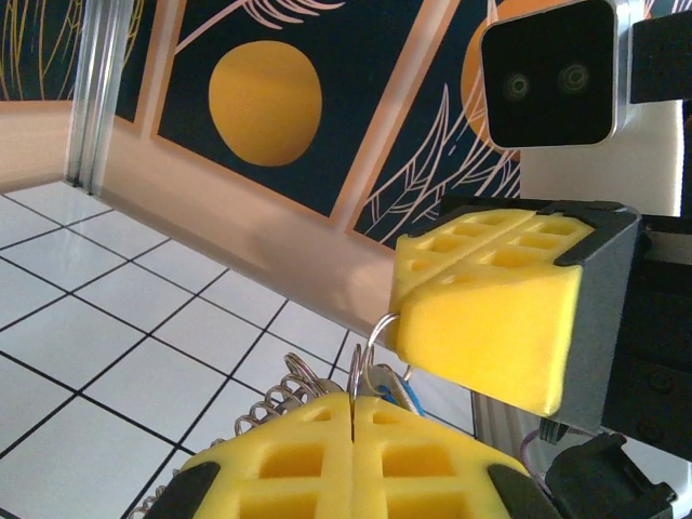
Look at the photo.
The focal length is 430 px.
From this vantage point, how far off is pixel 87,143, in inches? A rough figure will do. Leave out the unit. 27
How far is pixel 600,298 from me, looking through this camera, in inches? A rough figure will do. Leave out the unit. 4
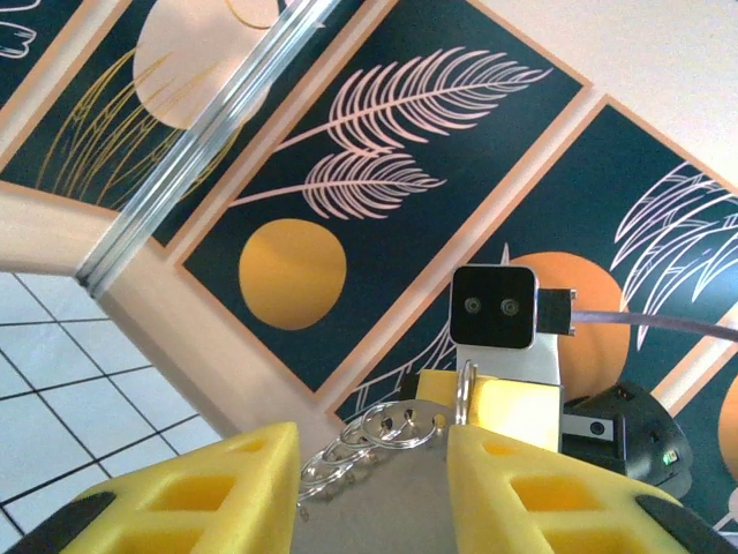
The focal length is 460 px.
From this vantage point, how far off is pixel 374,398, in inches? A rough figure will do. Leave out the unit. 27
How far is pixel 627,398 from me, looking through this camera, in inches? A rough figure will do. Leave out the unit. 10
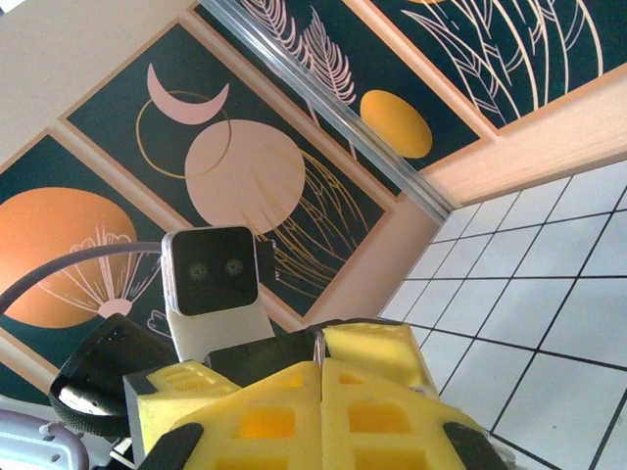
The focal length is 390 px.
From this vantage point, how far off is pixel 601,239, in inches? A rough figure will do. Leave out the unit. 17
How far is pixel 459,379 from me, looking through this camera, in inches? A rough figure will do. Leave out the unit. 19
